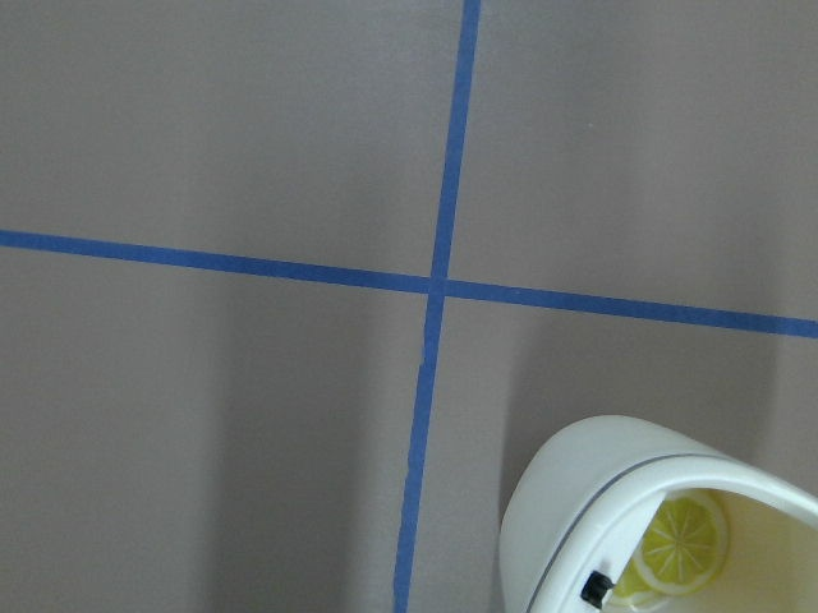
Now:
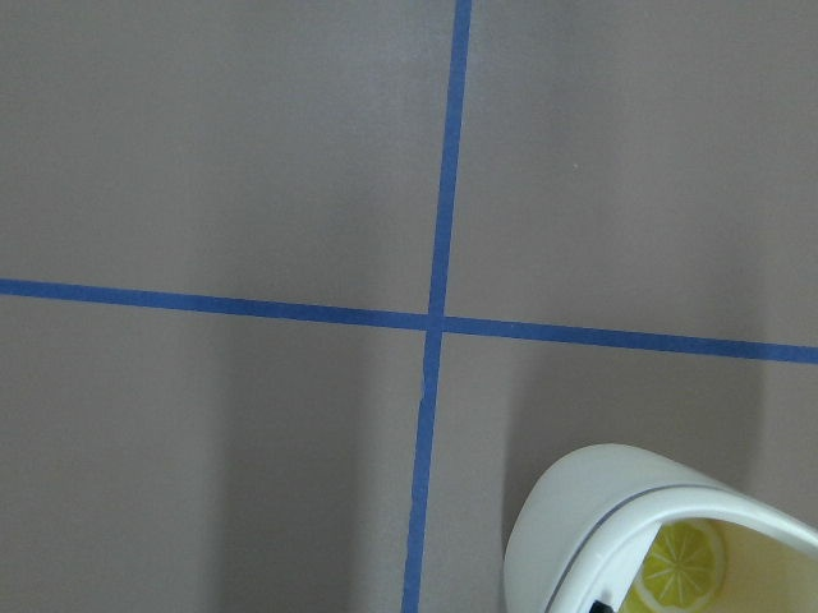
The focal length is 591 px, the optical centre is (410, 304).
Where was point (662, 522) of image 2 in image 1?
[665, 493]
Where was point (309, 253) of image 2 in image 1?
[310, 211]
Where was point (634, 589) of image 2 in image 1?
[633, 563]
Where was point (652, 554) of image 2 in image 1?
[653, 530]
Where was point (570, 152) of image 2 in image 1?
[585, 111]
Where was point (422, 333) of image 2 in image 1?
[424, 297]
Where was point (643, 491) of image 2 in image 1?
[647, 460]
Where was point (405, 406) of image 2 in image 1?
[405, 371]
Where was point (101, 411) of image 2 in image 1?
[95, 367]
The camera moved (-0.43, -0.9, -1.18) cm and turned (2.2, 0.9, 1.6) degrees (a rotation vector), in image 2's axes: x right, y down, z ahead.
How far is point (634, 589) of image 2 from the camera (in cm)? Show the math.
Same point in image 1: (633, 563)
Lens distortion: small
With the camera's turn undone = (633, 563) rotated by (-2.2, -0.9, -1.6) degrees = (634, 583)
Shift in y = 583 - 589 = -6 px, too small to triangulate
Estimated depth ≈ 33.7 cm
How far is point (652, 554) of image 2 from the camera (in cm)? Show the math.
Same point in image 1: (653, 530)
Lens distortion: small
With the camera's turn undone = (653, 530) rotated by (-2.2, -0.9, -1.6) degrees = (652, 548)
Shift in y = 548 - 554 = -6 px, too small to triangulate
Estimated depth ≈ 33.8 cm
